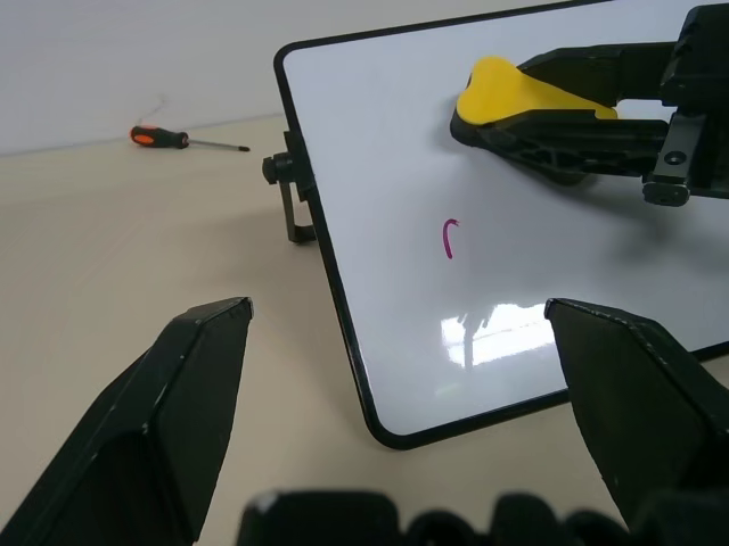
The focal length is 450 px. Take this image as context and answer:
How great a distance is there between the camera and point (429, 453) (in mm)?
194

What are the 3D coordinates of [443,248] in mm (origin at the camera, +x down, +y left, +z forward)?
(-13, -38, 217)

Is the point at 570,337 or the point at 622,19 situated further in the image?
the point at 622,19

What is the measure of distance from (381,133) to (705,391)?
195 millimetres

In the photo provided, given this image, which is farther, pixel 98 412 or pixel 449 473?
pixel 449 473

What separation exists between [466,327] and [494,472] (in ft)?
0.207

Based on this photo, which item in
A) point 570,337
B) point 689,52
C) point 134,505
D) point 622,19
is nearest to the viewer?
point 134,505

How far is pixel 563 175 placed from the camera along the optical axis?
0.743 ft

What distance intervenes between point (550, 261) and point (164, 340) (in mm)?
193

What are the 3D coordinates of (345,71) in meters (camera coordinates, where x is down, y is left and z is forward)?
(-0.110, 0.010, 0.239)

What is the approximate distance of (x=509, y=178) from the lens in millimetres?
229

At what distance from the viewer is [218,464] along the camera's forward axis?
80 mm

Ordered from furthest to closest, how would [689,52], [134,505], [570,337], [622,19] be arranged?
[622,19], [689,52], [570,337], [134,505]

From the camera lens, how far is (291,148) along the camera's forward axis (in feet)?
0.738

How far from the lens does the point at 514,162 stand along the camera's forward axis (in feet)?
0.760

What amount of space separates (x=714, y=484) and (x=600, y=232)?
0.607 ft

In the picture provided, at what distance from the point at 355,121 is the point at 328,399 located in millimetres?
144

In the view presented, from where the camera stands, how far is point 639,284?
0.717ft

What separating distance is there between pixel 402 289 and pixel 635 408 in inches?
5.59

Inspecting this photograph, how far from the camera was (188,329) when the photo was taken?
0.246ft

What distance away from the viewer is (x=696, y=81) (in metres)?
0.161

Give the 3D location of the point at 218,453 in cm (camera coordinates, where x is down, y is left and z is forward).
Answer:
(3.2, 2.6, 8.0)

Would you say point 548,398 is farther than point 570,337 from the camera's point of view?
Yes
